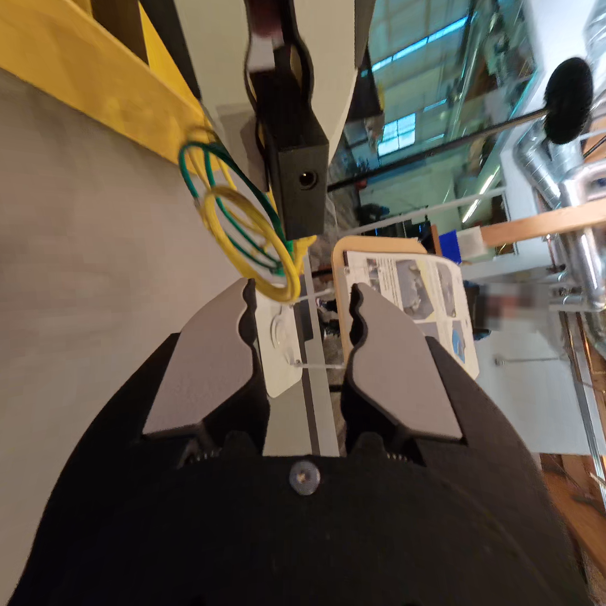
what is distance of the point at (409,372) to the camera
Reply in plain English.
Answer:
The camera is 76 mm from the point at (409,372).
Where along the depth axis is the point at (173,21), counting from the camera? Reply in plain English.
Answer:
The point at (173,21) sits about 98 mm away.
What's the camera's distance to the point at (193,408)? Reply in plain English.
Answer:
Roughly 65 mm from the viewpoint.
Report the point-to-point distance between the point at (173,21) and the point at (228,81). Reply in plain English.
Answer:
Somewhere around 25 mm.
